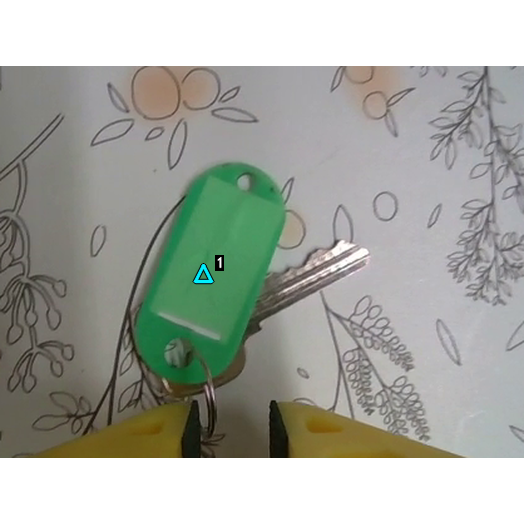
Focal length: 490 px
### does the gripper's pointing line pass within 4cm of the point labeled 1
yes

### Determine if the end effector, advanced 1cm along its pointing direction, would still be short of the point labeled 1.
yes

